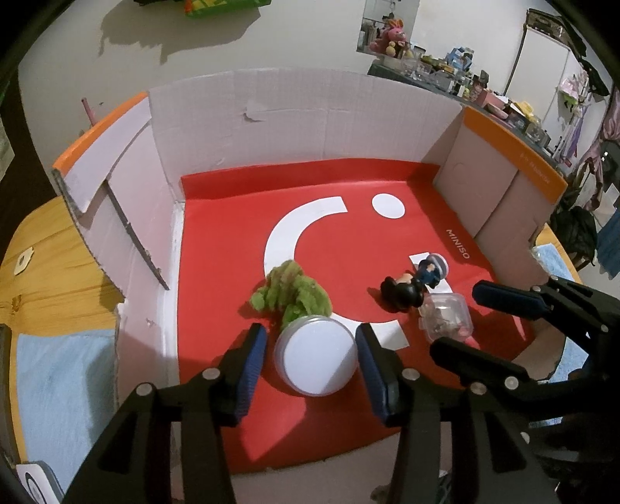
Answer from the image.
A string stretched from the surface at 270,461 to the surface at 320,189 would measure 20.6 cm.
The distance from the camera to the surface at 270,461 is 8.6 cm.
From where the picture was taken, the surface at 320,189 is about 20.6 cm away.
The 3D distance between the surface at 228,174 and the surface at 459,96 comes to 125.8 cm.
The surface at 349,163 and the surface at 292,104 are 7.6 cm apart.
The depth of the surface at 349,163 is 19.8 cm.
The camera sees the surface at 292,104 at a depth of 14.6 cm.
